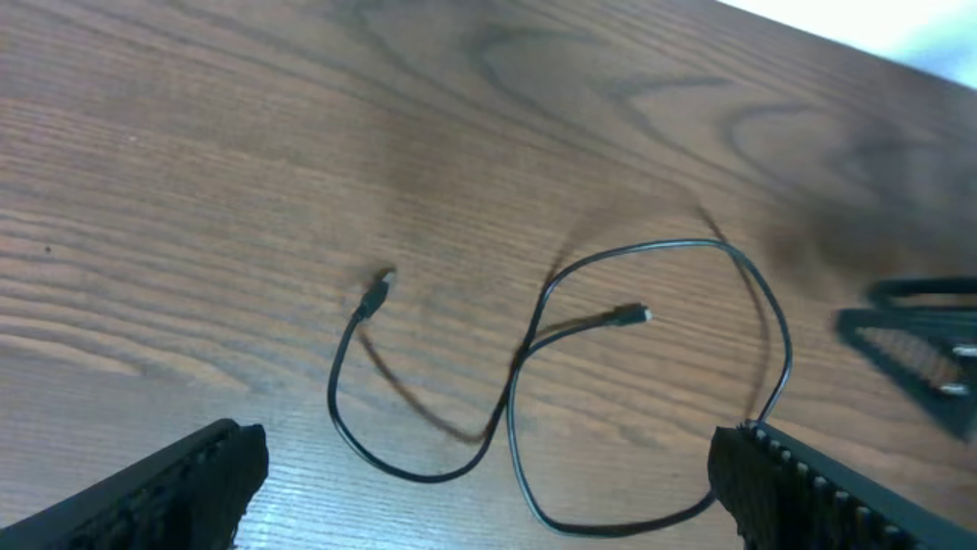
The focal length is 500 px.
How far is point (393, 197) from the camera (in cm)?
32.5
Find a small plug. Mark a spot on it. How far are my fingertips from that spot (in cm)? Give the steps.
Where the fingertips would meet: pixel (487, 451), depth ≈ 9.5 cm
Small plug: pixel (374, 297), depth ≈ 31.5 cm
Ahead = object depth − fingertip depth = 31.5 − 9.5 = 22.0 cm
Right of the fingertips ≈ -7.4 cm
Down from the fingertips ≈ -2.0 cm
Distance = √(ahead² + right² + down²) = √(22.0² + (-7.4)² + (-2.0)²) = 23.3 cm
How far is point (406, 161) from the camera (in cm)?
32.9
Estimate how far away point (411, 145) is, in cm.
33.1
